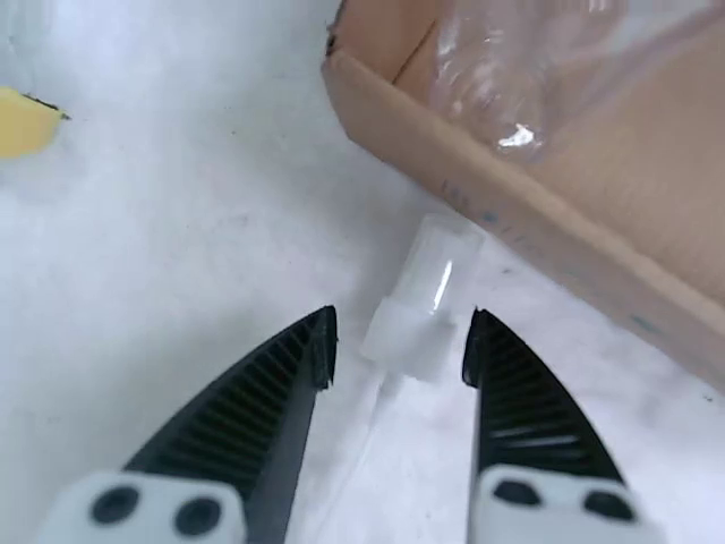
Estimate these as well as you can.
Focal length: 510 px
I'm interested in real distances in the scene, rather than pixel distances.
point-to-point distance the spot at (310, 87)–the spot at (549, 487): 13.3 centimeters
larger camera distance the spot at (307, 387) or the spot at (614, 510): The spot at (307, 387)
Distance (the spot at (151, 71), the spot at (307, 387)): 12.0 centimeters
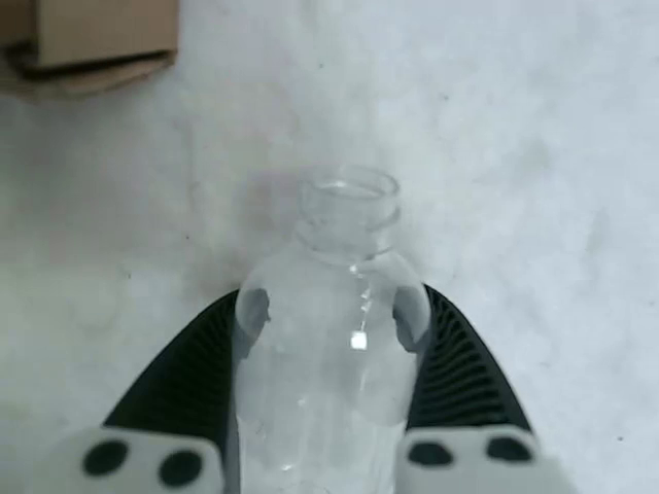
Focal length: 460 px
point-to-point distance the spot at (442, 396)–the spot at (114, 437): 5.9 centimeters
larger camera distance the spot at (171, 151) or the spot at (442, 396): The spot at (171, 151)
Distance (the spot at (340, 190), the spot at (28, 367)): 11.8 centimeters
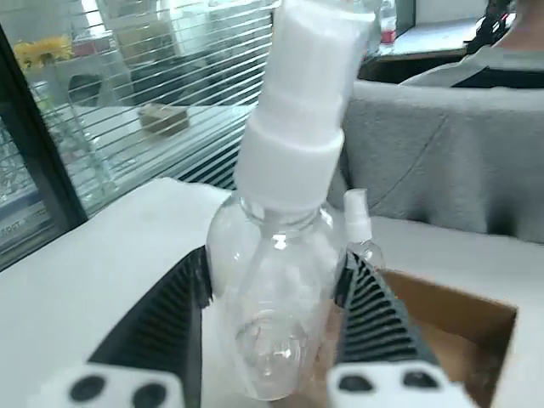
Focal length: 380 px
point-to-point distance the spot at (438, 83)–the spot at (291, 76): 44.2 centimeters
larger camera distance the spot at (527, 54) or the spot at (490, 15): The spot at (490, 15)
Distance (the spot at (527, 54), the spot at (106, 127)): 66.2 centimeters
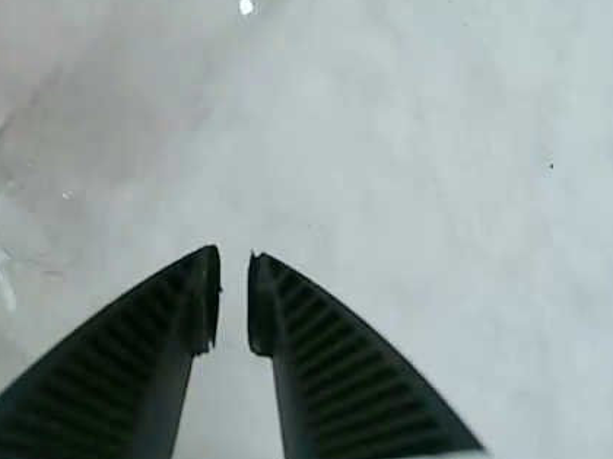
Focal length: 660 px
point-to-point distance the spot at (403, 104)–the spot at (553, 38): 4.1 centimeters
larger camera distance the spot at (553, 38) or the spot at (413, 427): The spot at (553, 38)
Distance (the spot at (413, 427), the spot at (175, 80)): 12.4 centimeters
